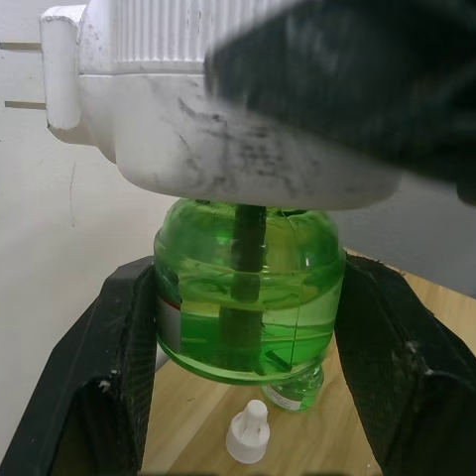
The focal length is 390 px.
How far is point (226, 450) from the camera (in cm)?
25.6
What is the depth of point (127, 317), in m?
0.067
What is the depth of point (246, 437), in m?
0.252
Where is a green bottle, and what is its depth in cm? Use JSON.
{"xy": [246, 297], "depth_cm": 7.2}
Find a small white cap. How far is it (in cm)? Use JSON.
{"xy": [248, 433], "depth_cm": 25.2}
